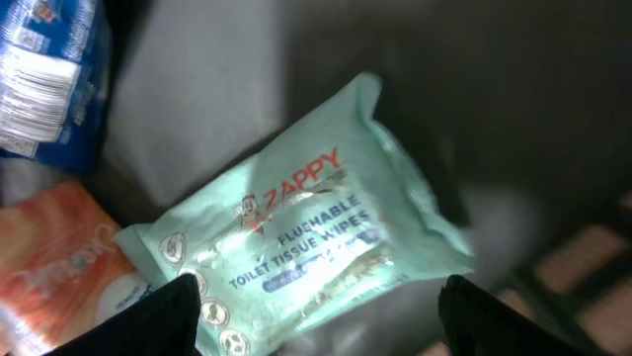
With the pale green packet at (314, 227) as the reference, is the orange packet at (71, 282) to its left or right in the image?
Left
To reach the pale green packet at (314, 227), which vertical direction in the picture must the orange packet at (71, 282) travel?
Up
